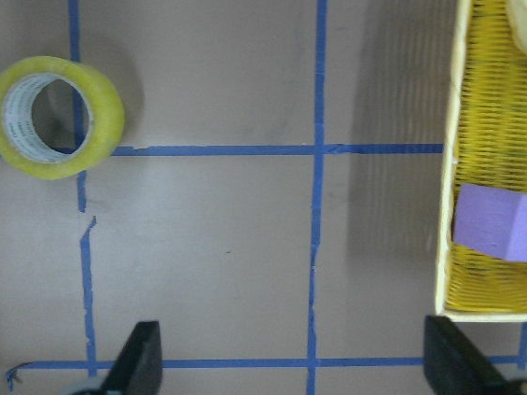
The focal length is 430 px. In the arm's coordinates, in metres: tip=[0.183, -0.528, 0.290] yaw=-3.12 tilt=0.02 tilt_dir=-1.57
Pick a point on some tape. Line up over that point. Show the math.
Tape: at (18, 86)
Where the gripper would land: (269, 201)
Offset right in the picture ≈ -0.226 m
Offset up in the picture ≈ 0.118 m
Picture right, in the arm's axes = (cos(yaw), sin(yaw)) = (cos(-3.12), sin(-3.12)) = (-1.000, -0.022)
Picture up, in the arm's axes = (-sin(yaw), cos(yaw)) = (0.022, -1.000)
Move = offset right × picture right + offset up × picture up = -0.226 × (-1.000, -0.022) + 0.118 × (0.022, -1.000) = (0.229, -0.113) m
New position = tip + move = (0.183, -0.528) + (0.229, -0.113) = (0.412, -0.641) m
Distance to move = √(0.229² + (-0.113)²) = 0.255 m
Already lined up (within 0.02 m)? 0.255 ≥ 0.02, so no
